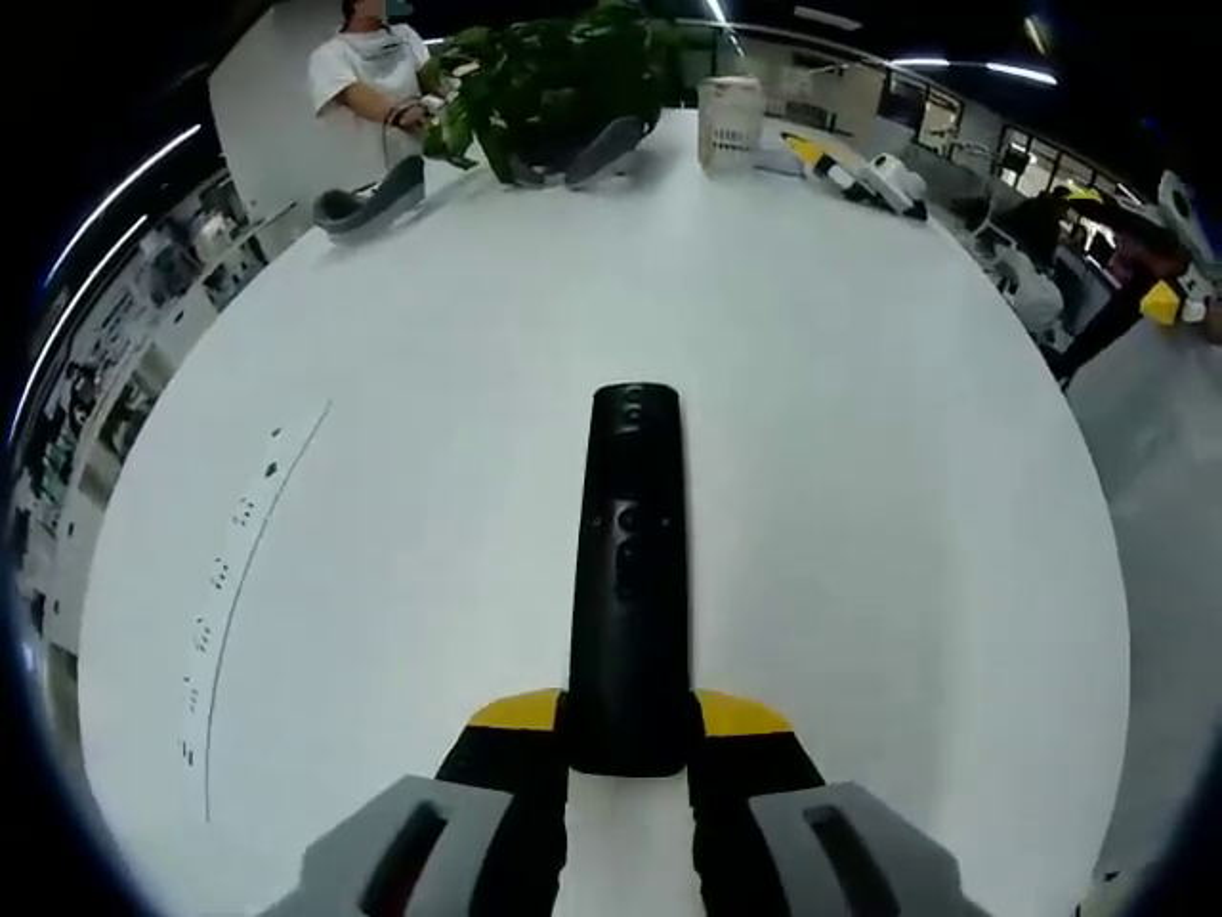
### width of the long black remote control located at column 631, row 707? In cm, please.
about 3.4 cm

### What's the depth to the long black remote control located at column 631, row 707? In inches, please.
about 4.0 in

